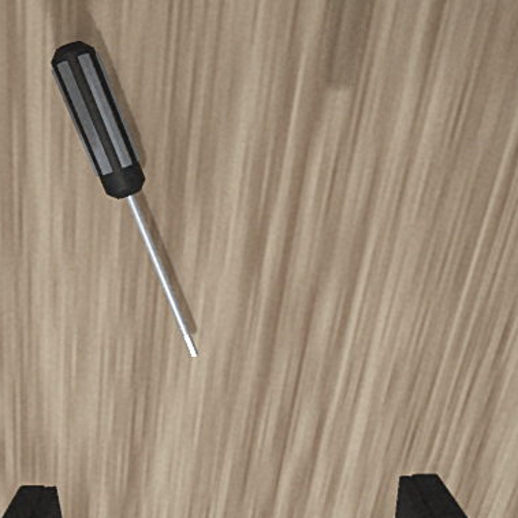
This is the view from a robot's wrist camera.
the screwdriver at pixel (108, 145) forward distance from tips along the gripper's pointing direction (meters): 0.085
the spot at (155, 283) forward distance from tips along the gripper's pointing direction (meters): 0.100
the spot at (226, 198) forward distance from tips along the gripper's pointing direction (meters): 0.102
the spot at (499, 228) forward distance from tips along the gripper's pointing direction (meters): 0.104
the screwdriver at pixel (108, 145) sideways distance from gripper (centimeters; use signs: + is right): -3.8
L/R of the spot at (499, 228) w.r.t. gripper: right
